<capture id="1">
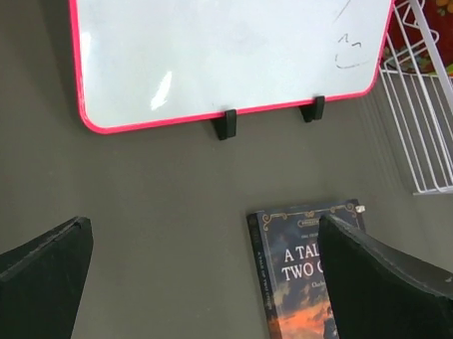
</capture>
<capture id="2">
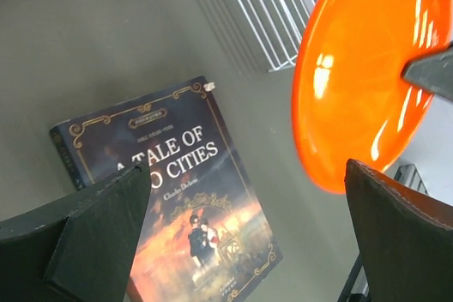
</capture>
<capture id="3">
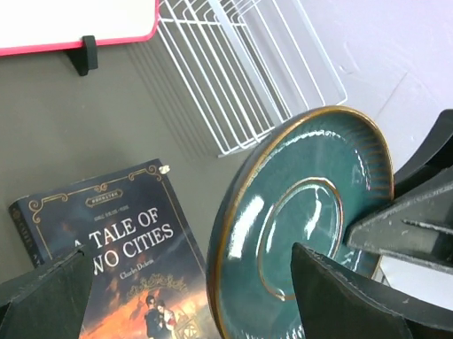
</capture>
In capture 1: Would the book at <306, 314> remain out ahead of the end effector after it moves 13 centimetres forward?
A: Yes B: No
B
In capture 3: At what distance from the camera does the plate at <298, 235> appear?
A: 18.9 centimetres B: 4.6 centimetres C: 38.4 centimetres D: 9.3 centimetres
A
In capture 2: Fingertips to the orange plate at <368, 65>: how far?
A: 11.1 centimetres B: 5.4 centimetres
A
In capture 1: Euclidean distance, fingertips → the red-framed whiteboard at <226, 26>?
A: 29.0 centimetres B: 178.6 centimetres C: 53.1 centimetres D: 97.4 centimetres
A
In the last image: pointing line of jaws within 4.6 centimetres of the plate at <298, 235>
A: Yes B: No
B
